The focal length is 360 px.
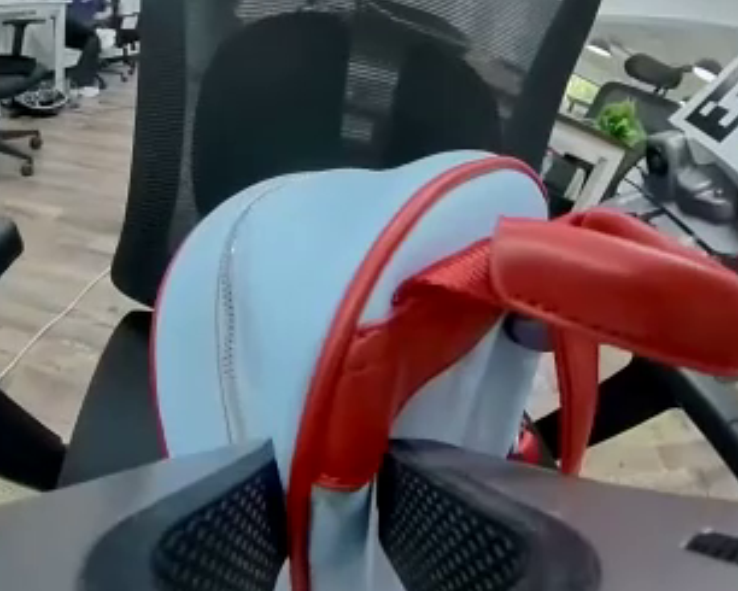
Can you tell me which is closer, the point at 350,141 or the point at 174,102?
the point at 174,102

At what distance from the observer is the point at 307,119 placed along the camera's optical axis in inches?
12.75

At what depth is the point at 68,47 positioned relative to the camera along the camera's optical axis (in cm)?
207.2

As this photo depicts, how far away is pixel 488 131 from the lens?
1.201ft

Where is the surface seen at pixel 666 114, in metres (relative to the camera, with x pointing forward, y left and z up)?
(1.143, -1.215, 0.698)

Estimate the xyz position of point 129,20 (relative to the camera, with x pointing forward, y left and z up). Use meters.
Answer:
(2.834, 2.597, 2.975)

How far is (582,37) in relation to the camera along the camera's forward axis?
33.1 centimetres

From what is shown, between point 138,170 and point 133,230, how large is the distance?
64 mm

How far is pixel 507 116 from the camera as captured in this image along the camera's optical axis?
361 millimetres

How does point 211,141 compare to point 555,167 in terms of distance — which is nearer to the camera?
point 211,141

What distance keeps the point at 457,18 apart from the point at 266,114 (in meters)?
0.223

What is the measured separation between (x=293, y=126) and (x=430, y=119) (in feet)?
0.472

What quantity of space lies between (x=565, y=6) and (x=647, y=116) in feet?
4.457

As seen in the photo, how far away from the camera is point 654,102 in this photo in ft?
3.938

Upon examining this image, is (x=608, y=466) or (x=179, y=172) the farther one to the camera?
(x=608, y=466)

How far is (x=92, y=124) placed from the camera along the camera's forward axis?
177.7 centimetres

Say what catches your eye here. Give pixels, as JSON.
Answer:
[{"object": "fat red handle", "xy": [640, 283]}]

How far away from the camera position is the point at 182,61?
0.261 meters
